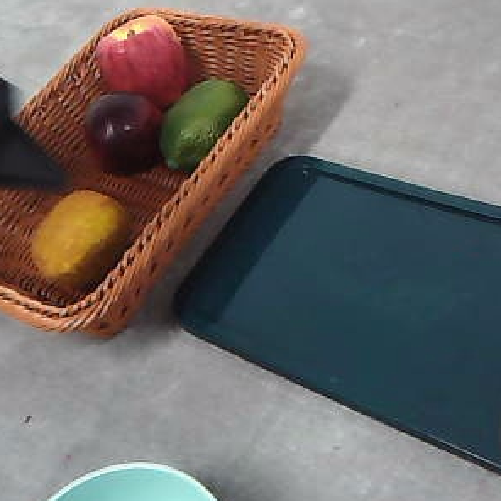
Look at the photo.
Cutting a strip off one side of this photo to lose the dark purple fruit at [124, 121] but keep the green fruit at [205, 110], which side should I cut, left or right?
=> Left
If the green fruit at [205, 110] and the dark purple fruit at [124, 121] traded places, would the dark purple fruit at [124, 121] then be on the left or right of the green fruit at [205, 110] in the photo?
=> Right
